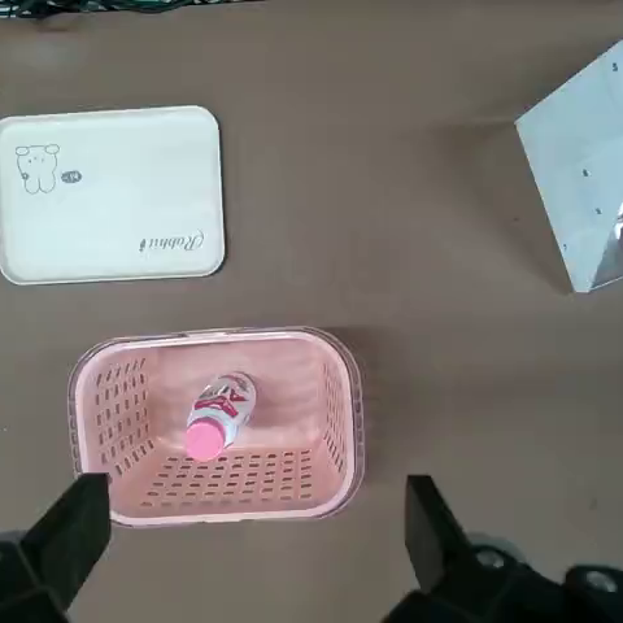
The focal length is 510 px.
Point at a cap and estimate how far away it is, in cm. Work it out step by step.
Location: (205, 435)
Opposite edges: (205, 418), (205, 460)
Apparent span = 460 − 418 = 42 px
Physical span ≈ 3.9 cm
Distance = focal length × physical span / apparent span = 510 × 3.9 / 42 = 47.4 cm
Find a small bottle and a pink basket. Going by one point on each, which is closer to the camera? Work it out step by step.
Small bottle: pixel (223, 408), depth ≈ 52.0 cm
Pink basket: pixel (292, 466), depth ≈ 62.2 cm
Depths: 52.0 < 62.2
Answer: small bottle
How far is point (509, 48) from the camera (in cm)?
64.4
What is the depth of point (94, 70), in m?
0.662
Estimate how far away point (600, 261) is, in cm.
58.2
